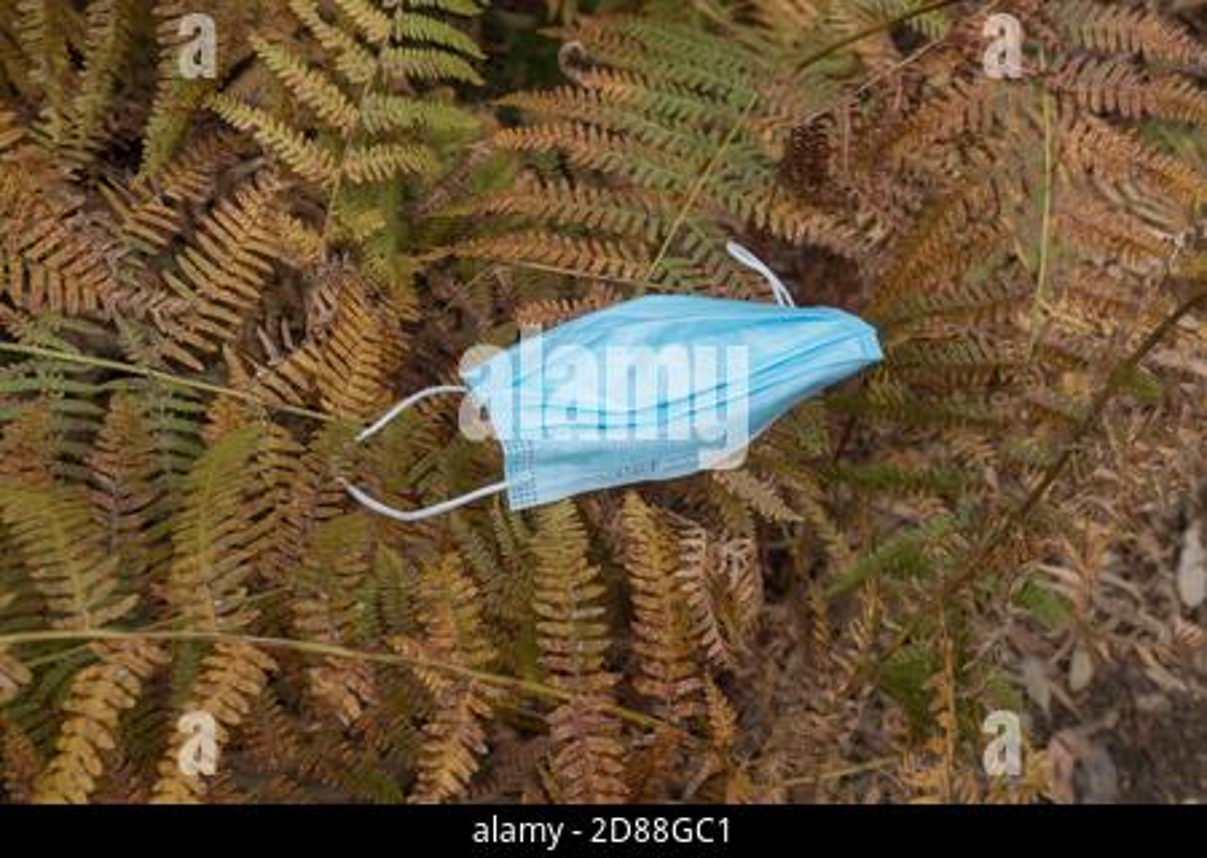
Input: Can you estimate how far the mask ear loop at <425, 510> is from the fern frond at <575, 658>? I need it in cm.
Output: approximately 10.8 centimetres
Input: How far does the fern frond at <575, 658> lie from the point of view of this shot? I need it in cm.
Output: approximately 85.1 centimetres
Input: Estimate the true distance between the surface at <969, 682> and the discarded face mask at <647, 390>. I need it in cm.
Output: approximately 19.5 centimetres
